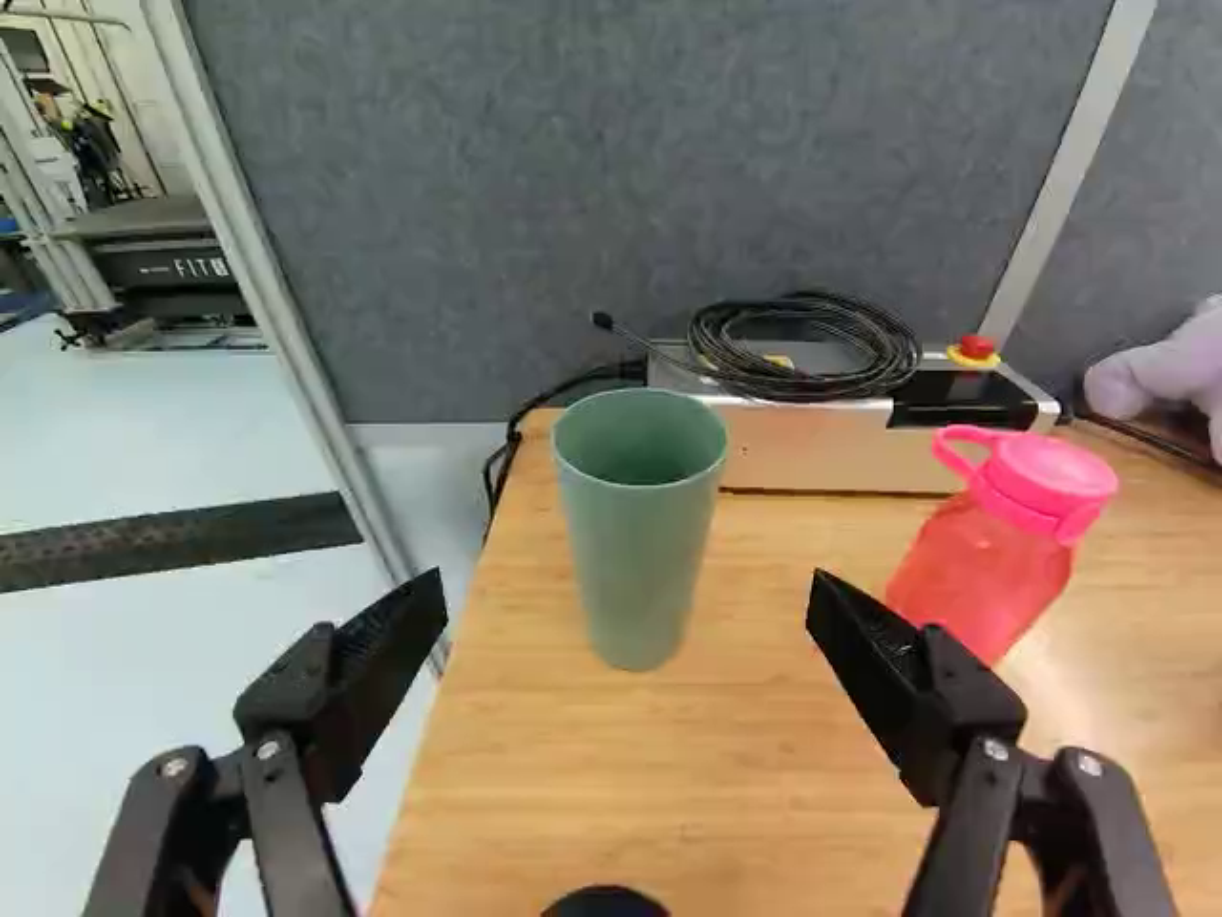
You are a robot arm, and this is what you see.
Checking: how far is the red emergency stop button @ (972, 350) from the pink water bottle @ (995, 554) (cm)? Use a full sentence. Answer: Going straight from the red emergency stop button @ (972, 350) to the pink water bottle @ (995, 554) covers 31.0 cm.
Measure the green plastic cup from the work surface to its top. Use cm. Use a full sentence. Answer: The green plastic cup rises 16.5 cm from the work surface.
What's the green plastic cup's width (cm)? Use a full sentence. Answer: To grasp the green plastic cup, the gripper must open about 7.2 cm.
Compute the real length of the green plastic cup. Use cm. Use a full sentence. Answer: In real life, the green plastic cup is about 16.5 cm long.
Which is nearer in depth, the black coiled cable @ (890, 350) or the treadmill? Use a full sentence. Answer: When the black coiled cable @ (890, 350) and the treadmill are compared by distance to the camera, the closer is the black coiled cable.
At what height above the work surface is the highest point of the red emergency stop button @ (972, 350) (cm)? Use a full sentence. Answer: Measured up from the work surface, the highest point of the red emergency stop button @ (972, 350) is at 12.2 cm.
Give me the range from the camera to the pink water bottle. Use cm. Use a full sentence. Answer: The distance from the camera to the pink water bottle is 21.1 cm.
